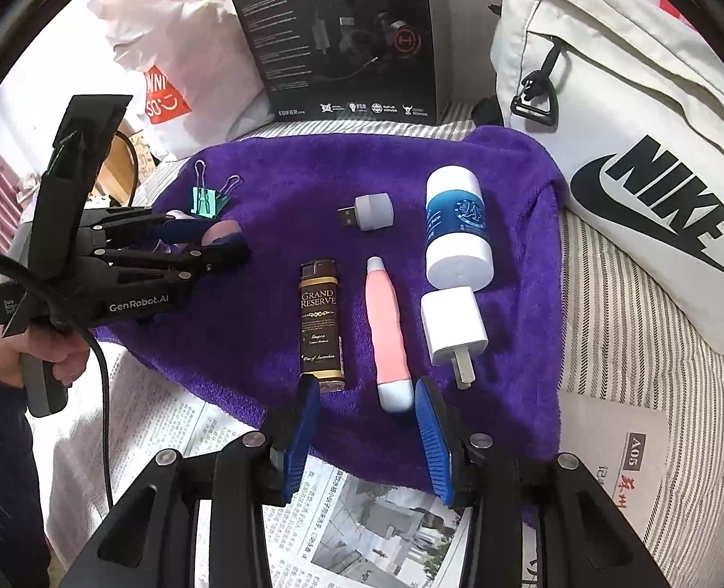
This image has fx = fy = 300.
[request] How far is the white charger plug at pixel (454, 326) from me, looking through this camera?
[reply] 4.9 inches
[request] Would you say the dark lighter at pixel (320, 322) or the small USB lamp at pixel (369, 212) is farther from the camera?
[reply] the small USB lamp
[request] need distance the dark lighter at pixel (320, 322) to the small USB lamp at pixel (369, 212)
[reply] 3.0 inches
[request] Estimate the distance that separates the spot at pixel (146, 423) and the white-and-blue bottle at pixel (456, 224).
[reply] 9.3 inches
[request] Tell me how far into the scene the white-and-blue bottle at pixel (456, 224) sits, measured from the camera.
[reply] 5.7 inches
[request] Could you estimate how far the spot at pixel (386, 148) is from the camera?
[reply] 8.1 inches
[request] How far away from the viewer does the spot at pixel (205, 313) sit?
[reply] 7.4 inches
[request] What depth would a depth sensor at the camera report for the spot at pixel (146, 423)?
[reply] 6.1 inches
